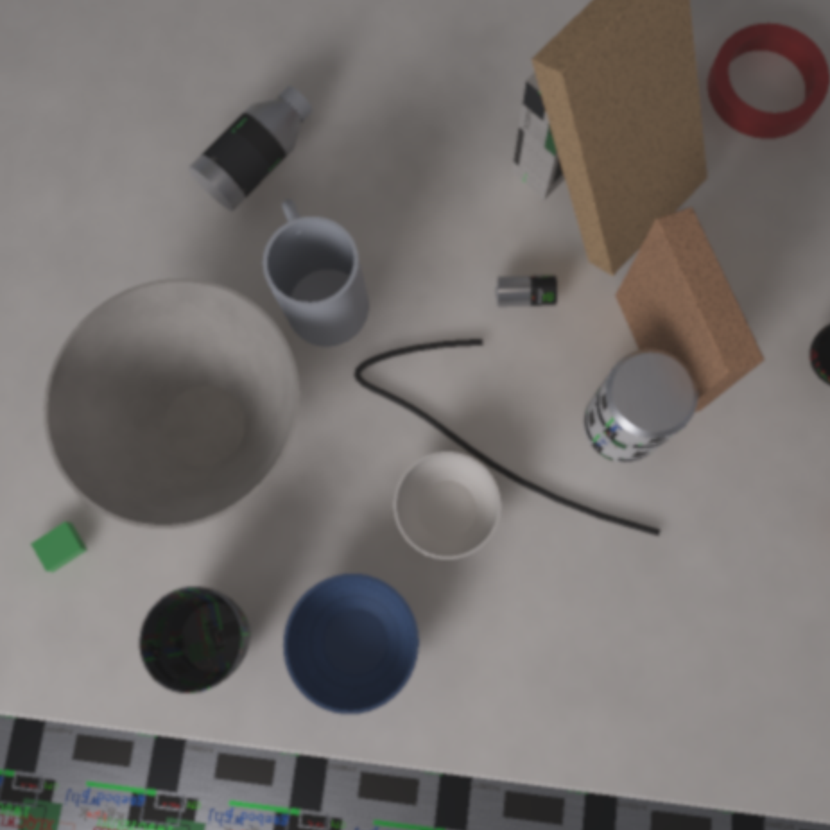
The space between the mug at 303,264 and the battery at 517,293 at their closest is 4.3 inches.
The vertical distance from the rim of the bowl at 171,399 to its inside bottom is 3.9 inches.
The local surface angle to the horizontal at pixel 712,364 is 89 degrees.
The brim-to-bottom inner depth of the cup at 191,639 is 3.0 inches.
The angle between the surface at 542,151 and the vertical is 0 degrees.
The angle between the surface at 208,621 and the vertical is 90 degrees.
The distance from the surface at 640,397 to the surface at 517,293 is 6.6 inches.
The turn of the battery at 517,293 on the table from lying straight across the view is 1 degree.
